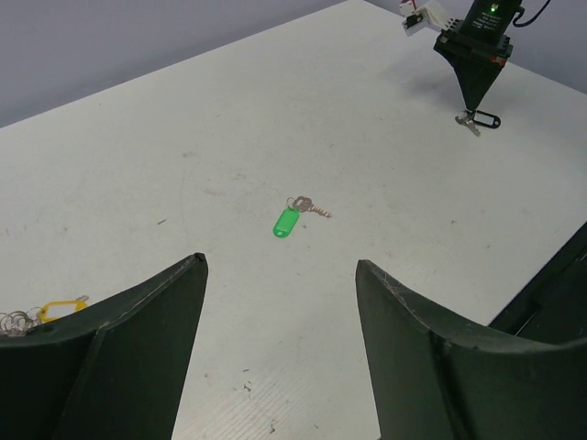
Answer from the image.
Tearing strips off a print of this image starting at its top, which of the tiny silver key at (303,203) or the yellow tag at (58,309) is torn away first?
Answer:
The tiny silver key
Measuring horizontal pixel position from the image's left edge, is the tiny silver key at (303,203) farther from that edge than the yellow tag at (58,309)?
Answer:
Yes
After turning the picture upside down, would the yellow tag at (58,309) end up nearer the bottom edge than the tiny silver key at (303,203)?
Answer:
No
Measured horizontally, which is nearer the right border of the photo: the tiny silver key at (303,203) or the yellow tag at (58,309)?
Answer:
The tiny silver key
